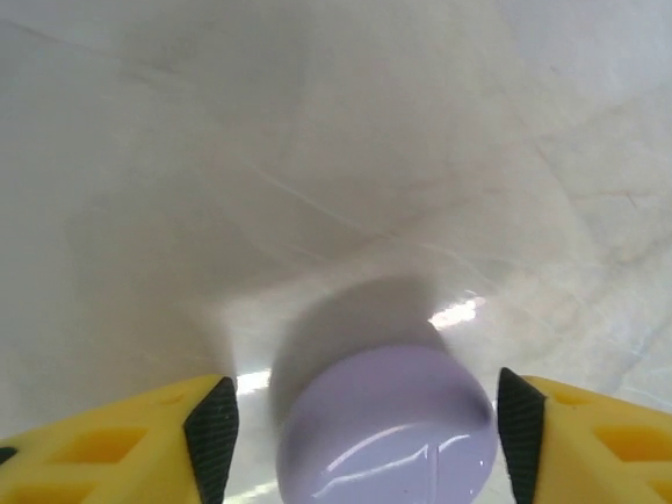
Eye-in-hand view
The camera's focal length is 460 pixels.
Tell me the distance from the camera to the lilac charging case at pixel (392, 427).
It's 3.3 inches away.
